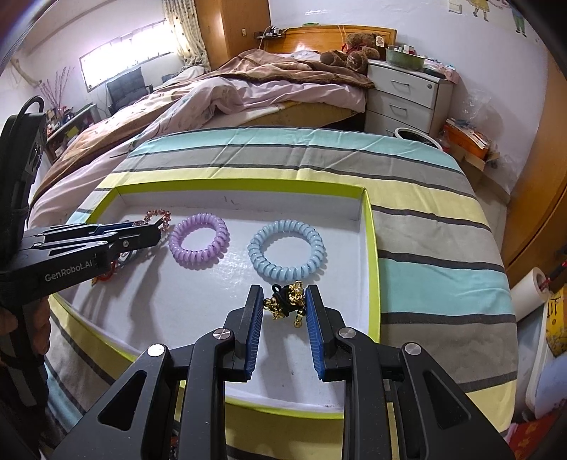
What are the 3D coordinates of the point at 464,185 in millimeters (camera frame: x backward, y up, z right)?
(-198, 66, 232)

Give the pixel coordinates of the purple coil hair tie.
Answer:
(199, 241)

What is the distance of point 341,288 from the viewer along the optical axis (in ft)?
0.459

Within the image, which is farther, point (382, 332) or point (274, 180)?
point (274, 180)

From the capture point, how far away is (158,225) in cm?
18.1

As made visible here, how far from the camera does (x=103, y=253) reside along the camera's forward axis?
0.095 m

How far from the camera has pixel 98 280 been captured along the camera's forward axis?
0.510ft

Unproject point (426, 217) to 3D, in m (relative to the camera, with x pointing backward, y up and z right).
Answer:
(-0.172, 0.019, 0.135)

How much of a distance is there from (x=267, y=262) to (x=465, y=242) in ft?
0.593

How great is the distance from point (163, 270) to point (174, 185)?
0.277 ft

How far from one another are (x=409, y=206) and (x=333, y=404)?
179 millimetres

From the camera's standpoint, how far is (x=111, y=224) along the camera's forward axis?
14.8 cm

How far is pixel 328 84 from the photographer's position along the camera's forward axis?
80.3 cm

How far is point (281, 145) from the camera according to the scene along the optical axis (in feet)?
0.884

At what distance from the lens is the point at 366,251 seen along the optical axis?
133 millimetres

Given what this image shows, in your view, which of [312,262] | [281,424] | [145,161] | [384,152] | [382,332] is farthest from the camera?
[145,161]

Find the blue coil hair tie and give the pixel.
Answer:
(287,249)

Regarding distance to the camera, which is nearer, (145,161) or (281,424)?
(281,424)

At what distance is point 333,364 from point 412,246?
13.0 centimetres
